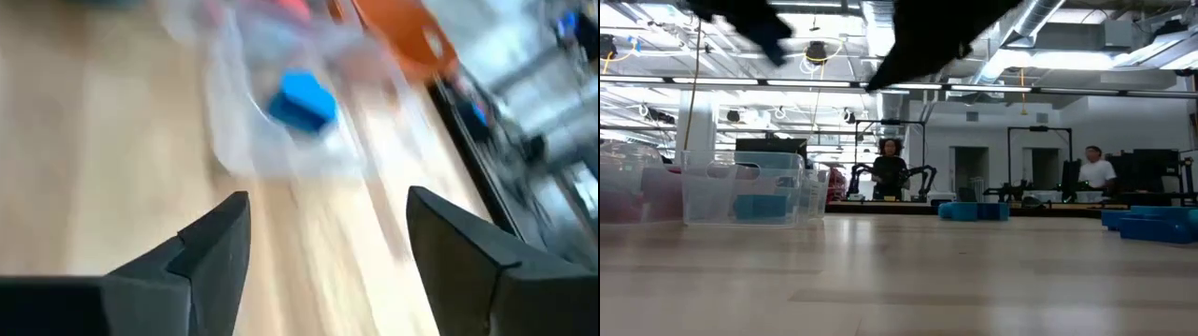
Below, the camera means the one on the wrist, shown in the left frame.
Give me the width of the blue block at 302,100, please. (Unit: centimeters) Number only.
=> 6.2
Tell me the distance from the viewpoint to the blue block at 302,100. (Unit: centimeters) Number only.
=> 31.6
